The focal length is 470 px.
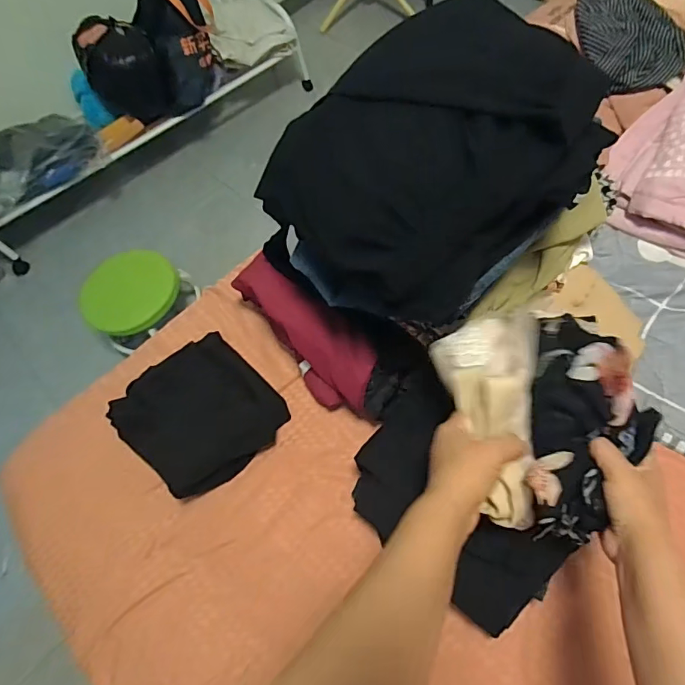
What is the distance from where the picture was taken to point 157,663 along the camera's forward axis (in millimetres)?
627

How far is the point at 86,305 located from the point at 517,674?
1254mm

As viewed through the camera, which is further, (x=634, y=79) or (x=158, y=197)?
(x=158, y=197)

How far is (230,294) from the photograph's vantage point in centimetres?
83.3

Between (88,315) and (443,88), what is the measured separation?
47.11 inches

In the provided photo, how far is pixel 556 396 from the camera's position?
42.0cm

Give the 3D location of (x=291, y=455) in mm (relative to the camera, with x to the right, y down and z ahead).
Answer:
(-69, 158, 689)

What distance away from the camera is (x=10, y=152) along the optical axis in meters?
1.511

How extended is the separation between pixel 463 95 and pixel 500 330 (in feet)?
0.747

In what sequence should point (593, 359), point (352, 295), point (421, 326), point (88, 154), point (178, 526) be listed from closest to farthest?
point (593, 359) → point (352, 295) → point (421, 326) → point (178, 526) → point (88, 154)

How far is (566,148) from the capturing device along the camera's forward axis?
0.401 meters

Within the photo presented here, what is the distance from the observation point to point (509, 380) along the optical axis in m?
0.418

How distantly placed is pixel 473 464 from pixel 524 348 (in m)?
0.123

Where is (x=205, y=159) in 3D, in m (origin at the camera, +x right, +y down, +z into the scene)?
(-0.496, -0.678, 1.726)

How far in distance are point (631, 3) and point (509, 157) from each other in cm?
59.7

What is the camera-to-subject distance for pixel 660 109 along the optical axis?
27.86 inches

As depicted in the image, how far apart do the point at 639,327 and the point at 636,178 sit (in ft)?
0.860

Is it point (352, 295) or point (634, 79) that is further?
point (634, 79)

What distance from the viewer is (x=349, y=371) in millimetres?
626

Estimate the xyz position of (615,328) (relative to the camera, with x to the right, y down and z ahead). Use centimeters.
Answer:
(38.3, -2.0, 62.1)

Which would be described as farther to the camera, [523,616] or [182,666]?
[182,666]

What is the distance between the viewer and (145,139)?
1.574 metres

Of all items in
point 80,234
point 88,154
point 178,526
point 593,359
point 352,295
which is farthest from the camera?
point 80,234
